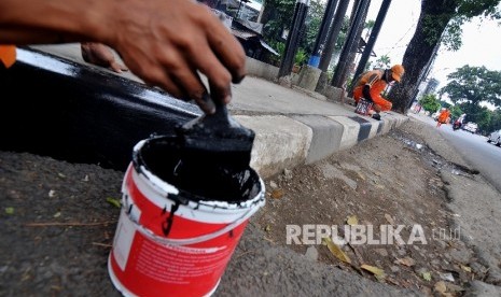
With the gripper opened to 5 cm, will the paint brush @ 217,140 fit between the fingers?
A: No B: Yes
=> A
